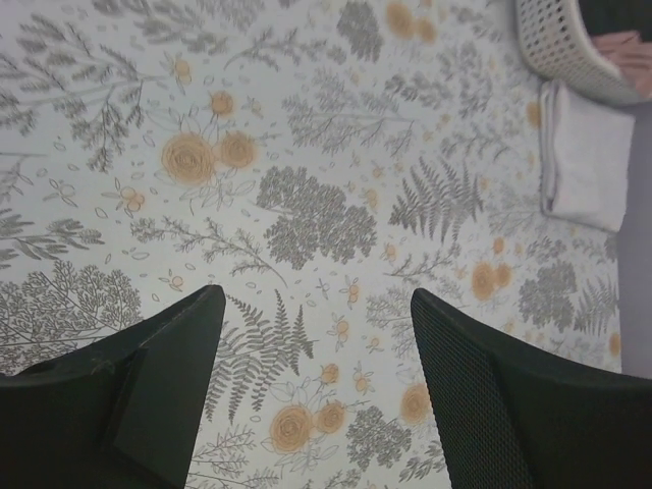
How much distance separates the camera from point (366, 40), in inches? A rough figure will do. 16
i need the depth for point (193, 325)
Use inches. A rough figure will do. 5
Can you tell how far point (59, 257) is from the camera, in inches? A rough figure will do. 10
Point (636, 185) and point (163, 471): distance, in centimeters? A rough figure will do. 85
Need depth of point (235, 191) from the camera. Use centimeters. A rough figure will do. 32
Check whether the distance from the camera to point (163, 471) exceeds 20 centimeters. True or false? false
